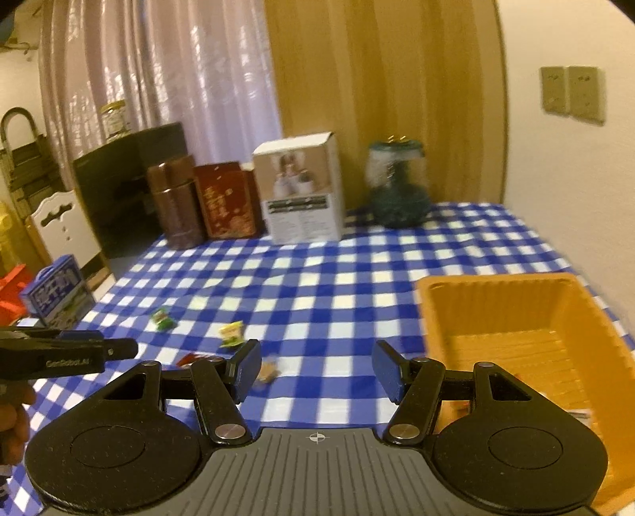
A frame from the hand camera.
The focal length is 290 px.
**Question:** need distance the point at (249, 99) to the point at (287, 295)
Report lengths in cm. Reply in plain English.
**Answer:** The 3D distance between the point at (249, 99) and the point at (287, 295) comes to 126.0 cm.

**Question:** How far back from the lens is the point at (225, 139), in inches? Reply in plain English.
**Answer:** The distance between the lens and the point at (225, 139) is 54.7 in.

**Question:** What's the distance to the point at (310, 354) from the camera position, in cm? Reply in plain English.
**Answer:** In this image, the depth of the point at (310, 354) is roughly 32.3 cm.

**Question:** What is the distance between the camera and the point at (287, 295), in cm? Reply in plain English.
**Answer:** Looking through the camera, the point at (287, 295) is about 42.5 cm away.

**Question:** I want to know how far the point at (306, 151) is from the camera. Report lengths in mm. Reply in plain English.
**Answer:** The depth of the point at (306, 151) is 459 mm.

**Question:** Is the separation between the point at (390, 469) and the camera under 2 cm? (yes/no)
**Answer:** No.

